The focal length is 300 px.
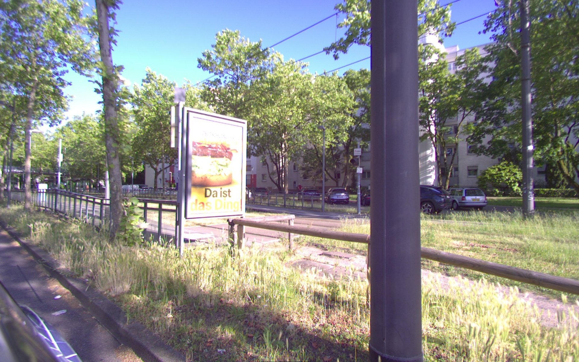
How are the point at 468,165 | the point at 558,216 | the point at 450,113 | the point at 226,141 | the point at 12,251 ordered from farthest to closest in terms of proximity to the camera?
the point at 468,165, the point at 450,113, the point at 558,216, the point at 12,251, the point at 226,141

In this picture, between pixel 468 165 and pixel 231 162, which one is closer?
pixel 231 162

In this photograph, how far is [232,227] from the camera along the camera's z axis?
1022 centimetres

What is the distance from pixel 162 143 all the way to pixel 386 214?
32097 mm

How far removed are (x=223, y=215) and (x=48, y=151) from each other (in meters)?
63.9

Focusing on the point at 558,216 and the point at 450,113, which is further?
the point at 450,113

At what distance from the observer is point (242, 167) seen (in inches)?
245

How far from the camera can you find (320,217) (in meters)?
14.1

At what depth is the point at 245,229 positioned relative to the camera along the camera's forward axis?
9.77 m

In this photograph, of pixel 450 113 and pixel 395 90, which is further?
pixel 450 113

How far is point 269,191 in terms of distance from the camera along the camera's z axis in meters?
19.3

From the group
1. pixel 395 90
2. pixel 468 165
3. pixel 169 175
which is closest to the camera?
pixel 395 90

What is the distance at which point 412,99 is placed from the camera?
196 centimetres

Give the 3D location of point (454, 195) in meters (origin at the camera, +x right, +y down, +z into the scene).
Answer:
(8.85, 0.77, 15.71)

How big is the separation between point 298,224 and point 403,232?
4.16 m

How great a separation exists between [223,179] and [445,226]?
26.1ft

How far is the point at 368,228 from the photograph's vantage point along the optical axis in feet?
29.1

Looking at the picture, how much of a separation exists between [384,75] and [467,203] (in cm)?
1637

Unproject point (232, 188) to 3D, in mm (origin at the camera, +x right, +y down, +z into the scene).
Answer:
(-1053, 165, 6028)

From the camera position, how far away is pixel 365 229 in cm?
921

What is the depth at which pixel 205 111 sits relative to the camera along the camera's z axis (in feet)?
18.6

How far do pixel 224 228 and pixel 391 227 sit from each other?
5.68 m

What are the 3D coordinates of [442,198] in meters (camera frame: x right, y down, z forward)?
(8.40, 0.95, 16.06)
